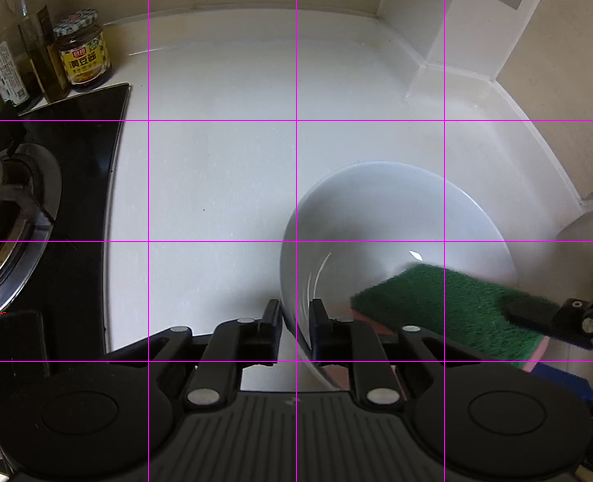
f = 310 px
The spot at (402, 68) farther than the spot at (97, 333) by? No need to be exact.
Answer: 18 centimeters
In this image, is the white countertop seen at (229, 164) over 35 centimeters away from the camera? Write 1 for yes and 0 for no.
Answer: 0
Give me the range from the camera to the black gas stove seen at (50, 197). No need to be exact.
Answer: 20 centimeters
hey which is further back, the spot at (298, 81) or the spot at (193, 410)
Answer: the spot at (298, 81)
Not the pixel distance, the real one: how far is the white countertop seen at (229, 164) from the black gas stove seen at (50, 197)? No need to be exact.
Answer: 17 centimeters
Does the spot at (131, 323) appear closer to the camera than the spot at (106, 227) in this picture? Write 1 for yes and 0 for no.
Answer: 1
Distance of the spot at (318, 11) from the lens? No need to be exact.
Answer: 35 centimeters
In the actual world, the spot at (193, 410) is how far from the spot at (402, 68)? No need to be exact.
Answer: 43 centimeters
